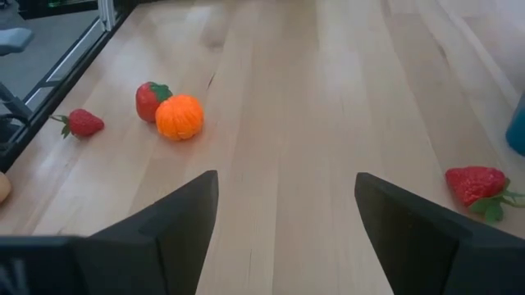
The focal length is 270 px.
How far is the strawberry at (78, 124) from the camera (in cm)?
33.0
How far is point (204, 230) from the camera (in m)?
0.087
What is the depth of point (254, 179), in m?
0.256
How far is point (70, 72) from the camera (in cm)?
44.0
